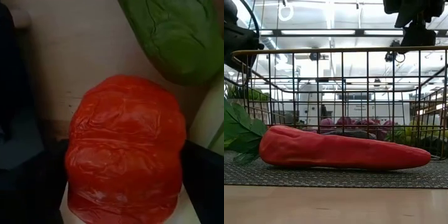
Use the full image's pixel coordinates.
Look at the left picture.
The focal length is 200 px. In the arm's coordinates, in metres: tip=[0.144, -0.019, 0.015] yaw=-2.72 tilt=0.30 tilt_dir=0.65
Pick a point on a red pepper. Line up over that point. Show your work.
Red pepper: pixel (124, 158)
Where the gripper would land: (125, 148)
Error right in the image ≈ 0.005 m
Error up in the image ≈ 0.013 m, ignoring height (the point only appears below the landing spot because of the viewpoint)
Image right, in the arm's axes = (cos(yaw), sin(yaw)) = (cos(-2.72), sin(-2.72)) = (-0.912, -0.409)
Image up, in the arm's axes = (-sin(yaw), cos(yaw)) = (0.409, -0.912)
Move = error right · image right + error up · image up = 0.005 · (-0.912, -0.409) + 0.013 · (0.409, -0.912) = (0.001, -0.014) m
Goal = tip + move = (0.144, -0.019) + (0.001, -0.014) = (0.145, -0.033) m
Length of the move = √(0.001² + (-0.014)²) = 0.014 m
Already lined up (within 0.02 m)? 0.014 < 0.02, so yes
